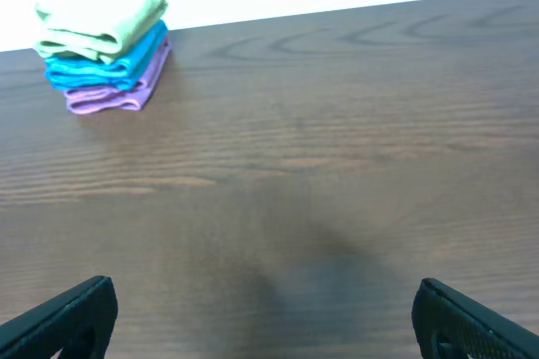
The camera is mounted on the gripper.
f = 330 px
(1) In the wrist view, how should the gripper be shifted to sit in line with the blue cloth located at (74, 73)?
1. right: 22.1 cm, up: 1.9 cm
2. left: 22.1 cm, up: 1.9 cm
Solution: 2. left: 22.1 cm, up: 1.9 cm
(2) Going 48 cm along the direction the fingers point: short of the blue cloth still?
1. Yes
2. No
Solution: 2. No
